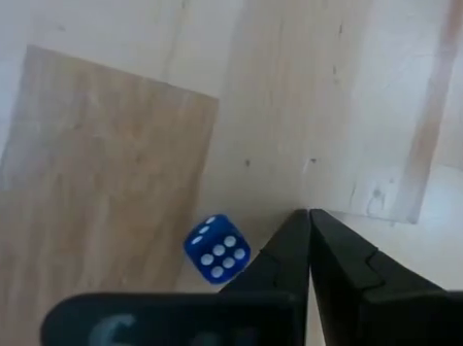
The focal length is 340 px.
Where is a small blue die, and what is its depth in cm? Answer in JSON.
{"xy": [217, 247], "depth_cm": 9.2}
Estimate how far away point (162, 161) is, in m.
0.086
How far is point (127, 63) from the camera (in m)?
0.081
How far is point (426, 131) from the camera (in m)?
0.123
